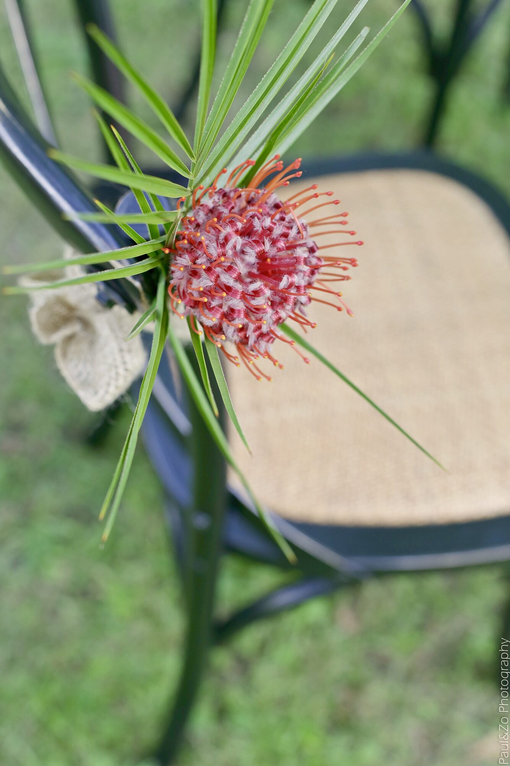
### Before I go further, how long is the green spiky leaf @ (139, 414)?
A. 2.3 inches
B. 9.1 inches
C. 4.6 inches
C.

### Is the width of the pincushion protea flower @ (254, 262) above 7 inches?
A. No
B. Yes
A.

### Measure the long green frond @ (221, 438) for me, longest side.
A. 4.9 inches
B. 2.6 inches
A.

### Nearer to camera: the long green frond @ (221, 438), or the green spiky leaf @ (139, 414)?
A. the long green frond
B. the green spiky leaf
B.

